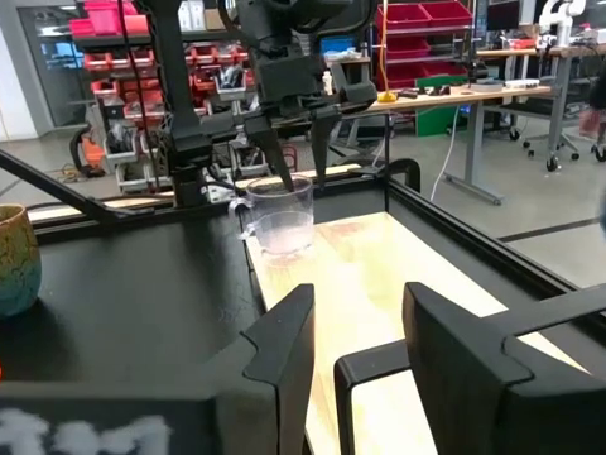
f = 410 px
Estimate, in the real 3D scene, the distance from pixel (x=179, y=312) to pixel (x=203, y=49).
Options: 0.74 m | 1.21 m | 1.97 m
1.97 m
What's the as-the-crow-flies distance from pixel (x=540, y=242) to pixel (x=139, y=108)?
Options: 0.49 m | 5.09 m | 1.06 m | 2.33 m
2.33 m
Need depth of pixel (x=246, y=82) from the camera.
Options: 0.99 m | 2.14 m
2.14 m
If I'm looking through this camera, how far away is pixel (x=203, y=49)?
Options: 2.12 m | 3.57 m
2.12 m
Please tell me the depth of pixel (x=65, y=269) as seen from the camera.
Options: 1.25 m | 0.59 m
0.59 m
What is the depth value of pixel (x=540, y=242)?
Options: 2.24 m | 0.48 m | 1.04 m
2.24 m
Depth estimate for pixel (x=139, y=108), please.
Options: 1.06 m | 1.52 m | 2.18 m
2.18 m
